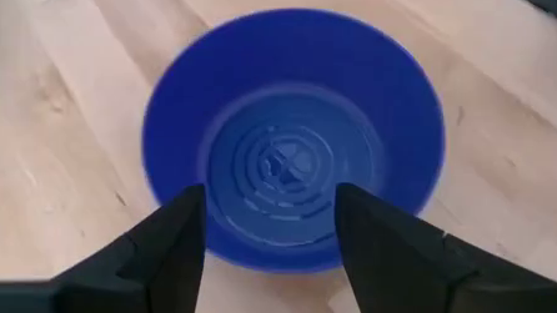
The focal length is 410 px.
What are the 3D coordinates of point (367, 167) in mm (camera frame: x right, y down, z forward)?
(42, 5, 198)

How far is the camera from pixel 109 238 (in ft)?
0.632

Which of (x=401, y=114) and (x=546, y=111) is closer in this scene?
(x=401, y=114)

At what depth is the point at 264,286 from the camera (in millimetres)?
181

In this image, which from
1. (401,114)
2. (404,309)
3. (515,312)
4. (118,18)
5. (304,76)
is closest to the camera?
(515,312)

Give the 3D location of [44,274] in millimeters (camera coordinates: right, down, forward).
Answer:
(-112, 57, 186)

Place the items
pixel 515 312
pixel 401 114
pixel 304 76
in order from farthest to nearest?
1. pixel 304 76
2. pixel 401 114
3. pixel 515 312

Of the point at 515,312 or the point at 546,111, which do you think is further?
the point at 546,111

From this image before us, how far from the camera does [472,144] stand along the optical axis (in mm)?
206

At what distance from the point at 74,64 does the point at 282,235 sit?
0.559 feet

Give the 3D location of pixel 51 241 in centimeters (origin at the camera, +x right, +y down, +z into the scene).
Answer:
(-11.3, 4.3, 19.3)

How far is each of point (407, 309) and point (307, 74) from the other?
0.152m

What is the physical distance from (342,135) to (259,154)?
0.140ft

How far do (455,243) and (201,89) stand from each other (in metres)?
0.149

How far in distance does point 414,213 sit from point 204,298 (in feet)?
0.314

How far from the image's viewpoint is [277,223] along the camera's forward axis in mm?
189

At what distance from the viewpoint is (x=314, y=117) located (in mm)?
211

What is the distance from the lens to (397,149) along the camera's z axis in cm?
18.1

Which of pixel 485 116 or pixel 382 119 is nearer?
pixel 382 119

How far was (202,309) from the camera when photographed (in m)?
0.177

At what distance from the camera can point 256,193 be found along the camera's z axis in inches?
7.74

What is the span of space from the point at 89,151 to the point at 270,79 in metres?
0.107

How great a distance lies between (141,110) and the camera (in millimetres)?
224
